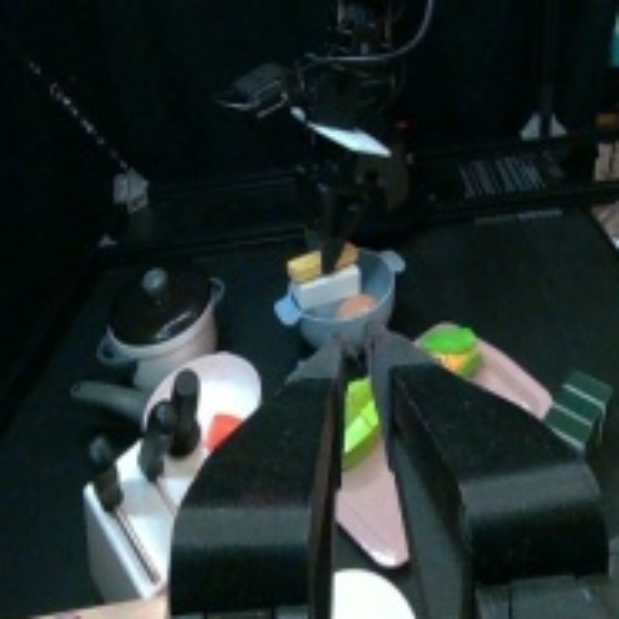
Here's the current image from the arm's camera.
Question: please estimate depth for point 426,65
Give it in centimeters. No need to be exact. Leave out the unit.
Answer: 81

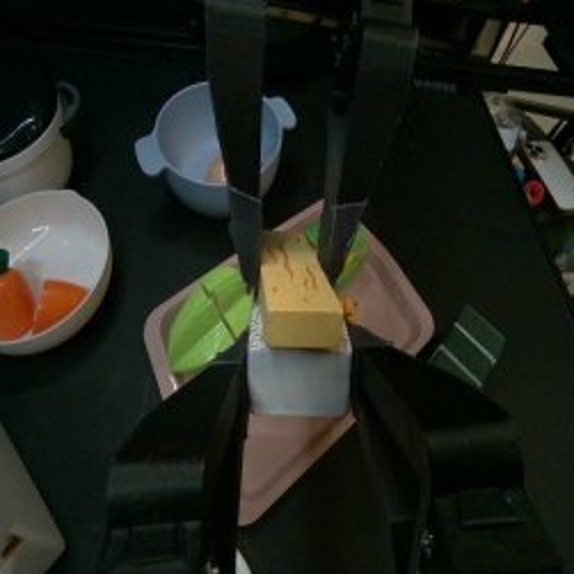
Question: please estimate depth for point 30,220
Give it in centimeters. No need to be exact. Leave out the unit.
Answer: 32

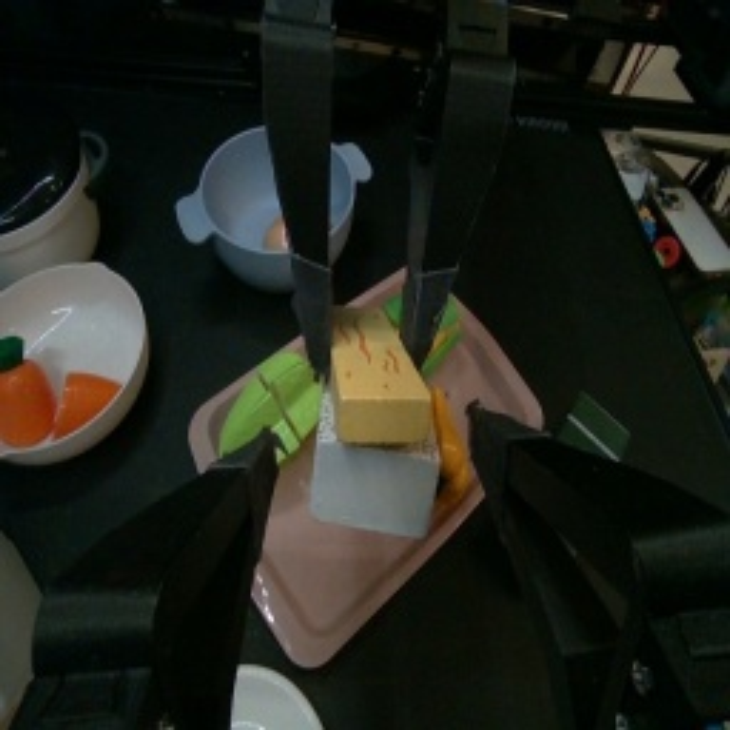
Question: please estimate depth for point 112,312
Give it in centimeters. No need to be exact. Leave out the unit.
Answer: 33

